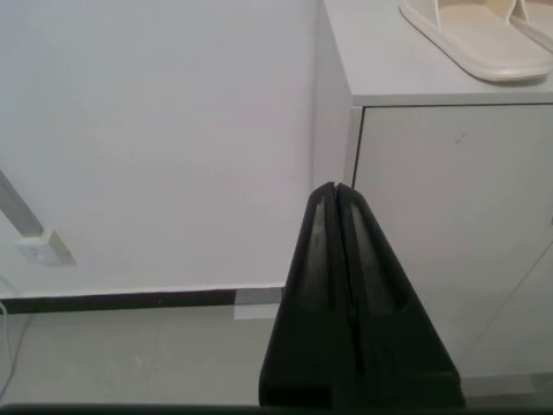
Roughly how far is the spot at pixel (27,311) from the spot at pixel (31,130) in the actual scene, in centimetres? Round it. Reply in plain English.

The Euclidean distance from the spot at pixel (27,311) to the spot at pixel (31,130) measures 63cm.

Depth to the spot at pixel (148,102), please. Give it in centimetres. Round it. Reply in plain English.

The depth of the spot at pixel (148,102) is 65cm.

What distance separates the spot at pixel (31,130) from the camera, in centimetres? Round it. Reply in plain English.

Seen from the camera, the spot at pixel (31,130) lies at a depth of 69cm.

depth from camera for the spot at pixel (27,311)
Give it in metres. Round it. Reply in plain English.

Relative to the camera, the spot at pixel (27,311) sits at a depth of 1.08m.

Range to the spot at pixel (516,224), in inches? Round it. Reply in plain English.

The spot at pixel (516,224) appears at a camera distance of 17in.

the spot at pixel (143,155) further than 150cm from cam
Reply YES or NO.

NO

